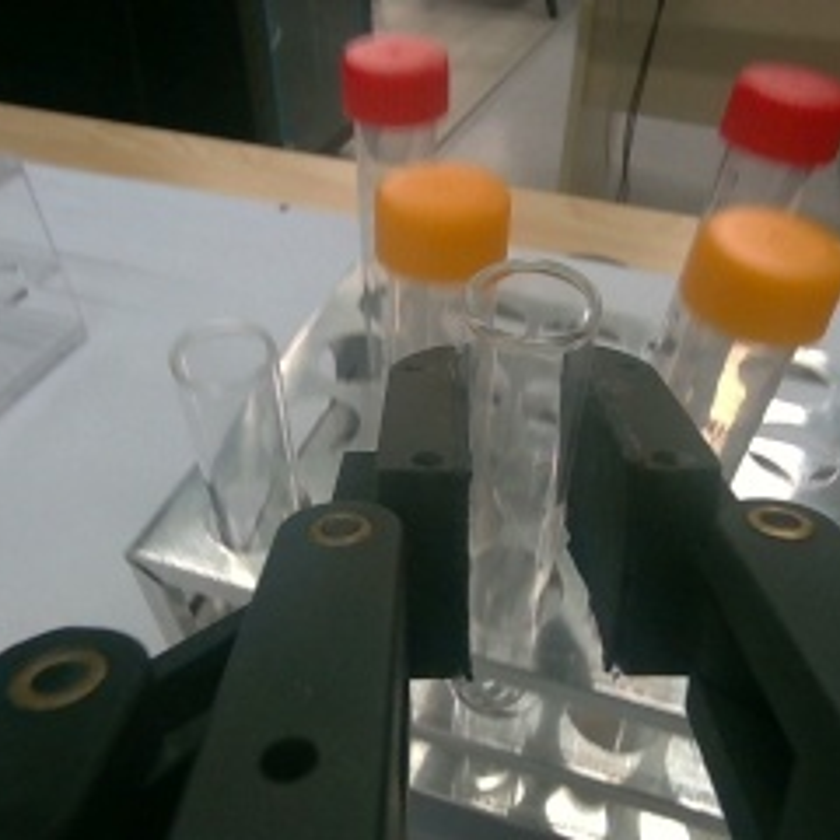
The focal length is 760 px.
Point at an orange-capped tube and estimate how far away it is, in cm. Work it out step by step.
Location: (764, 278)
Edges: (678, 303), (788, 358)
Size in pixels = √((788 - 678)² + (358 - 303)²) = 123 px
Real size ≈ 1.7 cm
Depth = focal length · real size / size in pixels = 760 · 1.7 / 123 = 10.5 cm
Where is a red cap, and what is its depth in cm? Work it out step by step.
Location: (397, 78)
Edges: (344, 78), (446, 78)
Size in pixels = 446 - 344 = 102 px
Real size ≈ 1.9 cm
Depth = focal length · real size / size in pixels = 760 · 1.9 / 102 = 14.2 cm
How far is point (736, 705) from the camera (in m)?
0.075
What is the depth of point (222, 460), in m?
0.121
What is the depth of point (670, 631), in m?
0.083
